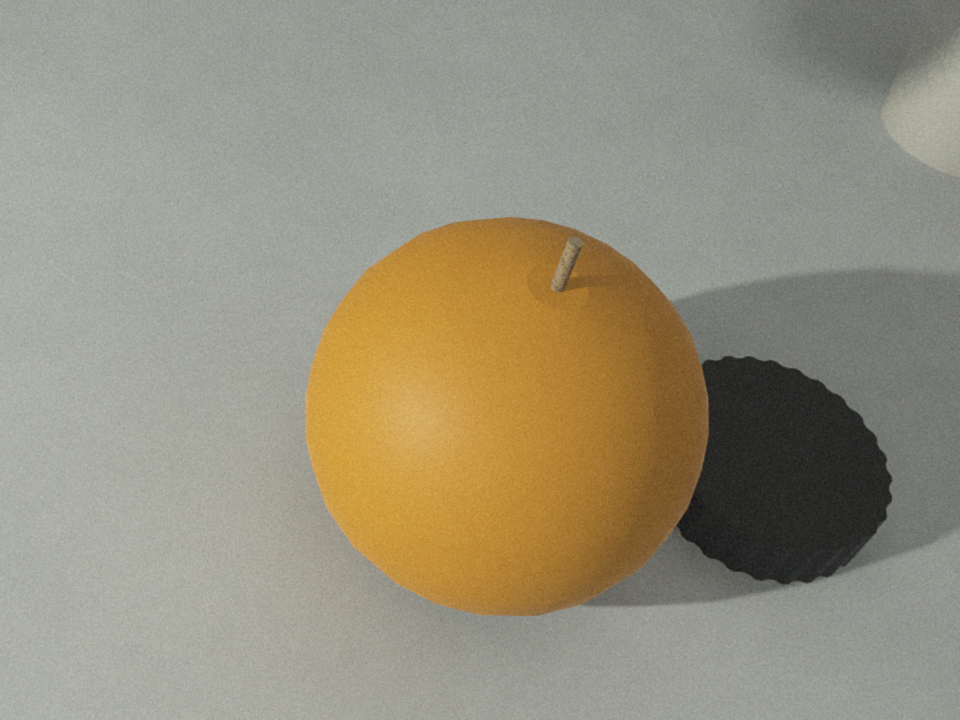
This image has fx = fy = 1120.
The spot at pixel (x=404, y=183) is how far from the camera in cm?
=> 29.8 cm.
For this image, determine the depth of the cap at (x=783, y=475). In cm, please.
=> The cap at (x=783, y=475) sits about 24.4 cm away.
Depth comparison between the spot at pixel (x=496, y=297) and the spot at pixel (x=901, y=541): which is farther?
=> The spot at pixel (x=901, y=541), it's more distant.
Give the depth of the spot at pixel (x=398, y=591) relative to the camera. In cm, please.
=> That's 21.8 cm.
